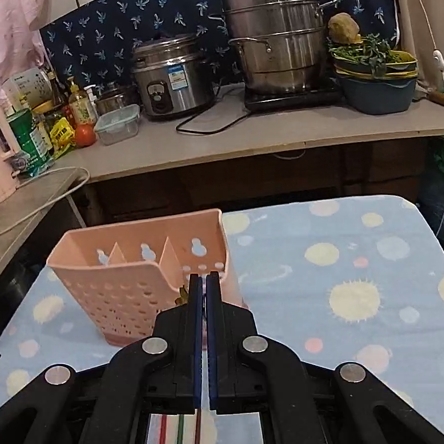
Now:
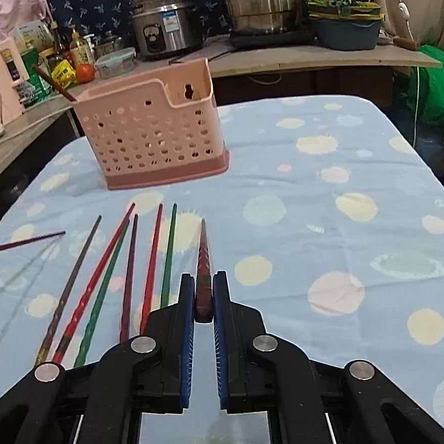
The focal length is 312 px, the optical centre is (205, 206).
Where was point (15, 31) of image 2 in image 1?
[10, 83]
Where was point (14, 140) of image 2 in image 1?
[4, 239]
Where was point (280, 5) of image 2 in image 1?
[302, 59]
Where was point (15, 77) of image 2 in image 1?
[5, 148]
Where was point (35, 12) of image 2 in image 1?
[32, 59]
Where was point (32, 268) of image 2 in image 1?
hidden
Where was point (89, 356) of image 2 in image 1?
out of view
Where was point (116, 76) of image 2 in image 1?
[119, 142]
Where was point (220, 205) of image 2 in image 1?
hidden
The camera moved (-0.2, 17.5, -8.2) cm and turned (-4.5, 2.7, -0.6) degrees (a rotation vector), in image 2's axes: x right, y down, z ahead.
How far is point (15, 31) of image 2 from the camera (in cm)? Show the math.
Match in image 1: (10, 83)
Lens distortion: too large to triangulate
Depth by eye ≈ 99.2 cm
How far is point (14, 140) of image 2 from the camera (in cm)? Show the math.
Match in image 1: (4, 239)
Lens distortion: too large to triangulate
Depth by eye ≈ 60.6 cm
